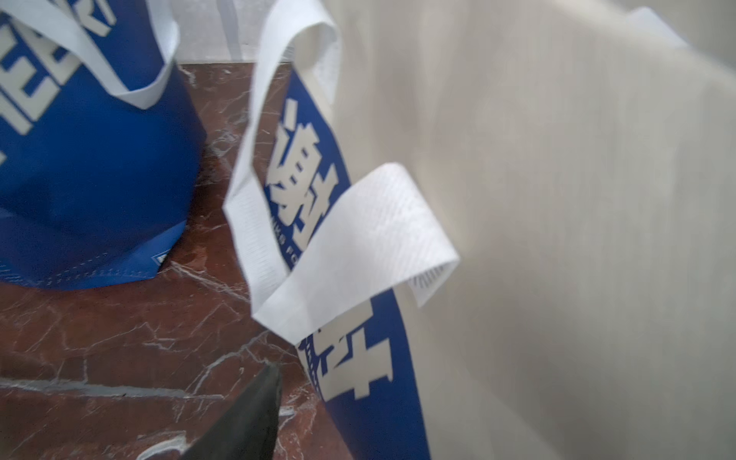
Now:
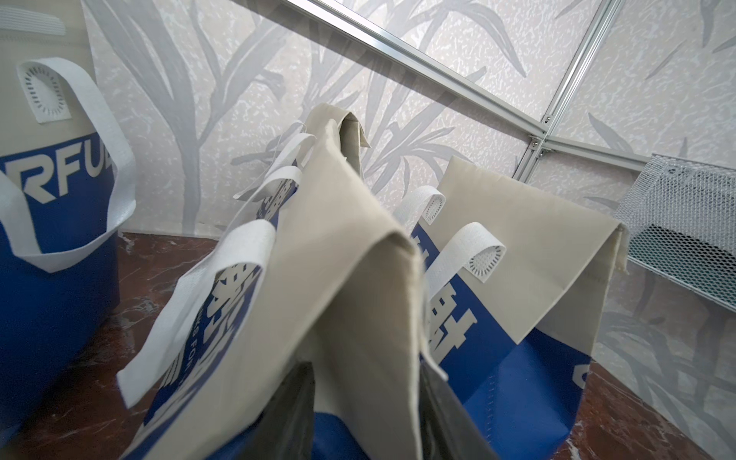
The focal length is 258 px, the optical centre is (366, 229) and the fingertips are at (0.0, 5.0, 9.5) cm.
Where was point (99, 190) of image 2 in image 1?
[139, 13]
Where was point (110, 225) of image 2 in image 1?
[166, 55]
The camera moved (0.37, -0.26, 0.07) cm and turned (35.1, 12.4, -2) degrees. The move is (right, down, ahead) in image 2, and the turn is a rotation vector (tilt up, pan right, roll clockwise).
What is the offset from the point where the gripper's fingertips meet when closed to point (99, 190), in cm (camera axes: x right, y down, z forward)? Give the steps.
Match in image 1: (139, 13)
Lens distortion: small, but non-square pixels can throw off triangulation
Depth by eye ≈ 20.8 cm
Right of the camera ≈ -21.6 cm
Down from the camera ≈ -2.9 cm
Offset = (right, down, depth) − fingertips = (-21.6, -2.9, 20.8) − (0.0, 5.0, 9.5) = (-21.6, -7.9, 11.3) cm
Between the fingers? no
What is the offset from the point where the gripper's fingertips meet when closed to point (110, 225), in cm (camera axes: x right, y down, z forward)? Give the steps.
Match in image 1: (166, 55)
Lens distortion: small, but non-square pixels can throw off triangulation
Depth by eye ≈ 20.5 cm
Right of the camera = (x − centre x) × depth ÷ focal length = (110 − 366) × 20.5 ÷ 258 = -20.3 cm
Down from the camera = (y − centre y) × depth ÷ focal length = (225 − 229) × 20.5 ÷ 258 = -0.3 cm
Offset = (right, down, depth) − fingertips = (-20.3, -0.3, 20.5) − (0.0, 5.0, 9.5) = (-20.3, -5.3, 11.0) cm
Between the fingers? no
